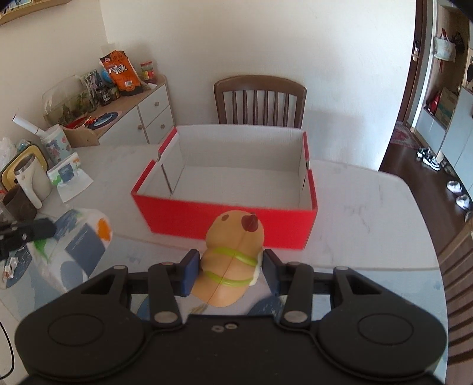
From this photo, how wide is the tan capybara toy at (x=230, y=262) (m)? About 0.037 metres
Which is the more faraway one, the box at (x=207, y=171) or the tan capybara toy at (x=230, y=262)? The box
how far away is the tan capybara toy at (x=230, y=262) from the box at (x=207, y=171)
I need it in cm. About 39.4 centimetres
